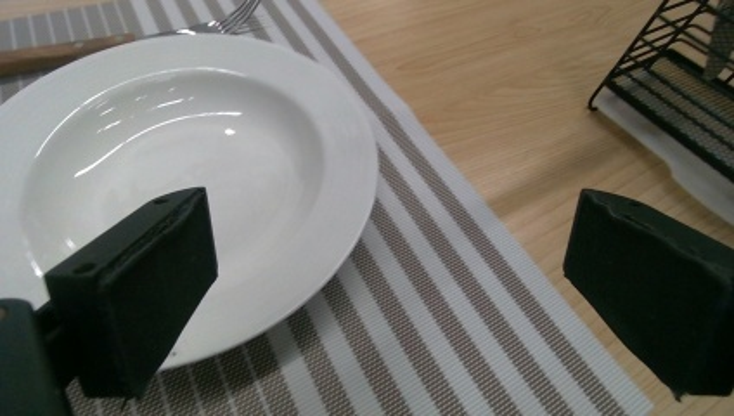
Input: Tell me the distance from the viewpoint to the spot at pixel (615,295). Answer in cm. Digits only.
Output: 7.7
Input: Work out how far the spot at pixel (499,162) is from the plate at (199,163). Answer in cm. Digits only.
Output: 19.6
Input: How far is the spot at pixel (499,162) from where the picture was taken, in cm? Digits only.
Output: 25.8
Input: Straight-line distance, the spot at pixel (148,30) to the mat at (450,293), in cm? Digits only.
Output: 31.5
Input: In this picture, how far from the camera is the mat at (450,293), in cm? Digits only.
Output: 20.4
